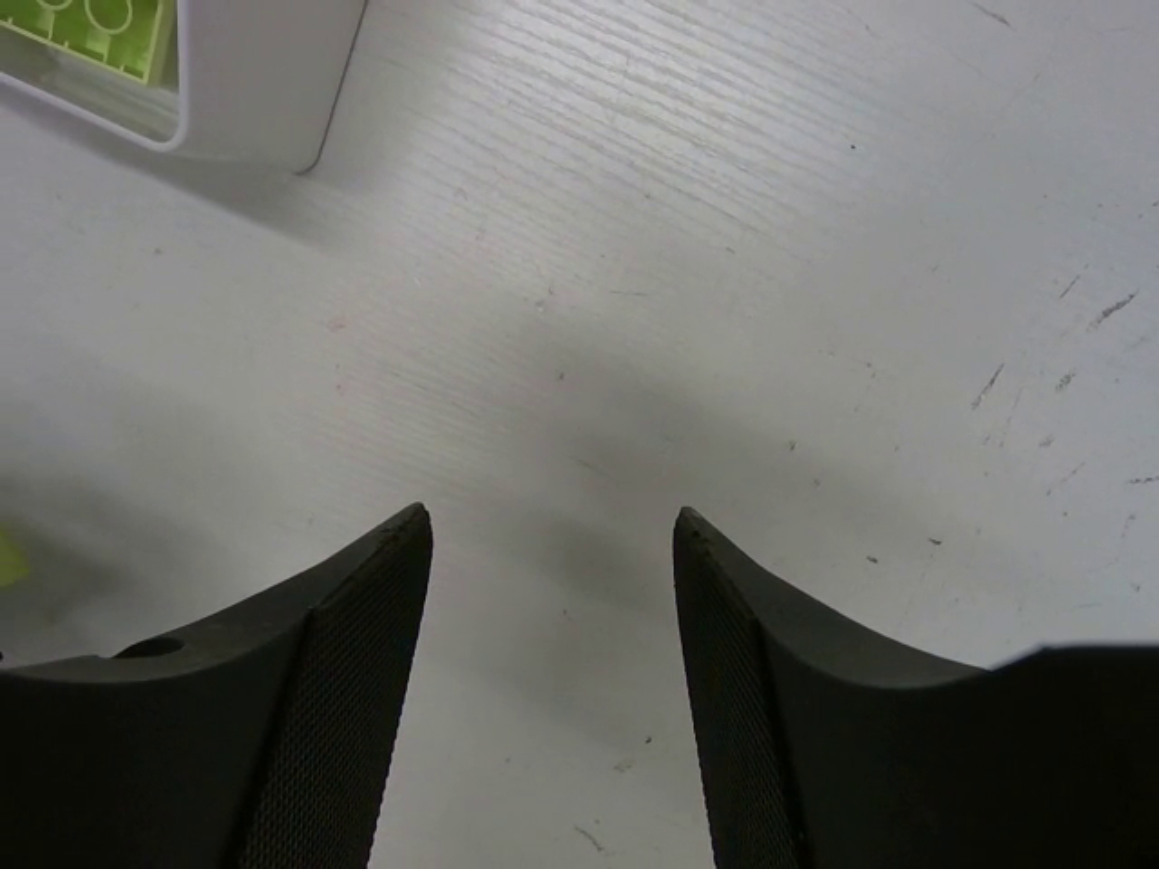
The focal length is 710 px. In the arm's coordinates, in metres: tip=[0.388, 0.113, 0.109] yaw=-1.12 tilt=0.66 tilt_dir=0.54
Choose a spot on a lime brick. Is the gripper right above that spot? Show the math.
Lime brick: at (91, 33)
Going straight down, the gripper lands at: (581, 428)
Offset right in the image ≈ -0.141 m
Offset up in the image ≈ 0.118 m
Image right, in the arm's axes = (cos(yaw), sin(yaw)) = (cos(-1.12), sin(-1.12)) = (0.436, -0.900)
Image up, in the arm's axes = (-sin(yaw), cos(yaw)) = (0.900, 0.436)
Move = offset right × image right + offset up × image up = -0.141 × (0.436, -0.900) + 0.118 × (0.900, 0.436) = (0.045, 0.178) m
New position = tip + move = (0.388, 0.113) + (0.045, 0.178) = (0.433, 0.291) m
Length of the move = √(0.045² + 0.178²) = 0.184 m
Lined up (within 0.02 m)? 0.184 ≥ 0.02, so no
